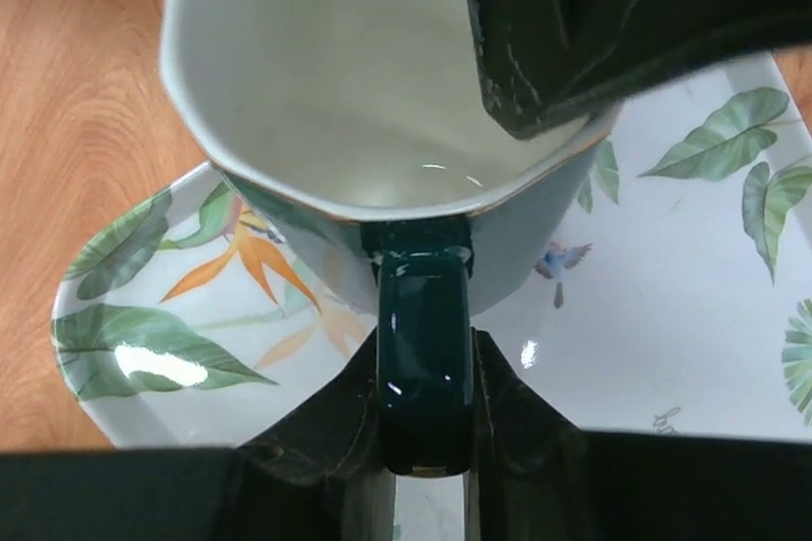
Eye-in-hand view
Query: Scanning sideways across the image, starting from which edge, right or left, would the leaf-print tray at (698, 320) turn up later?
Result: left
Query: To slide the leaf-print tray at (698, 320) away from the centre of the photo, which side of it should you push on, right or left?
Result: left
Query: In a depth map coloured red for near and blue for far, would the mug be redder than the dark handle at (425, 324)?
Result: no
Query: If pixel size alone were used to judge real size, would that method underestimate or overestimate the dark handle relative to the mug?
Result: overestimate
